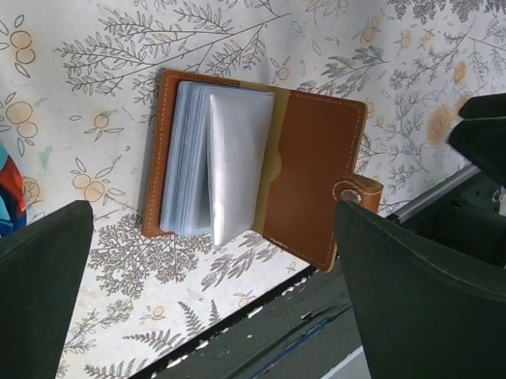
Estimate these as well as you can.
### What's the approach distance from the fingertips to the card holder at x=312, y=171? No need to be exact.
7 cm

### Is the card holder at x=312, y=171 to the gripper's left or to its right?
right

